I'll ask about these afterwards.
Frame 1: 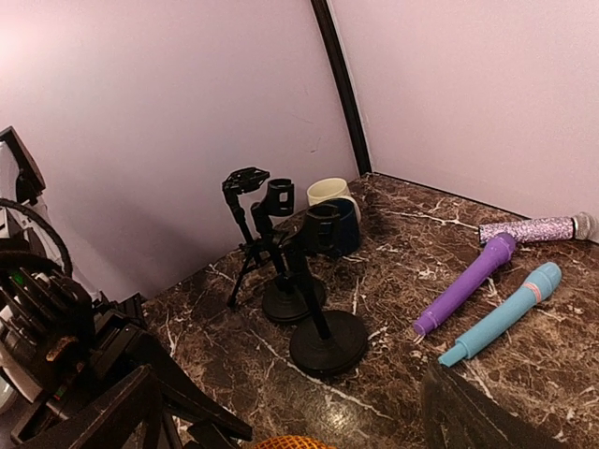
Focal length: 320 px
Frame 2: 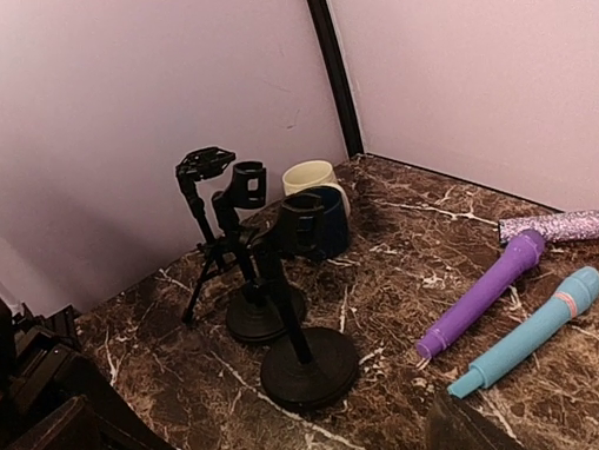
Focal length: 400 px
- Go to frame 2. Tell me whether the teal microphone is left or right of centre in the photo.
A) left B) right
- B
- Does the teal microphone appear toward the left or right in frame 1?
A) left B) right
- B
